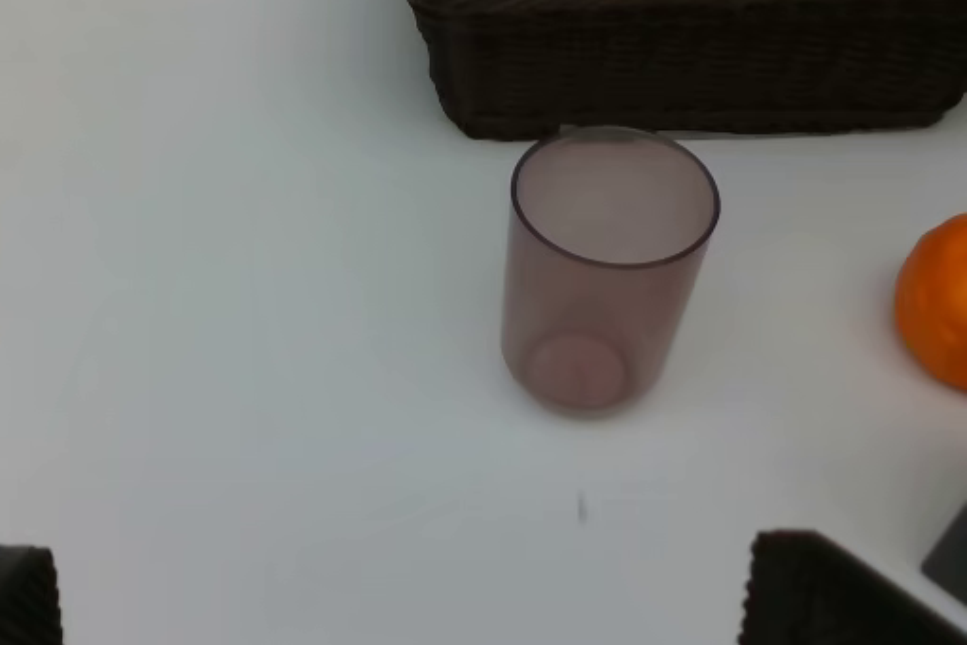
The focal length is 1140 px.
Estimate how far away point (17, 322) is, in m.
0.469
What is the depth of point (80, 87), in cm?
56.1
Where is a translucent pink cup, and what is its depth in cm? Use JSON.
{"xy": [615, 207], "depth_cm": 40.7}
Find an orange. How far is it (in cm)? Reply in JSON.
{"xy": [931, 286], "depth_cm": 43.4}
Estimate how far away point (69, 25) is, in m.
0.593
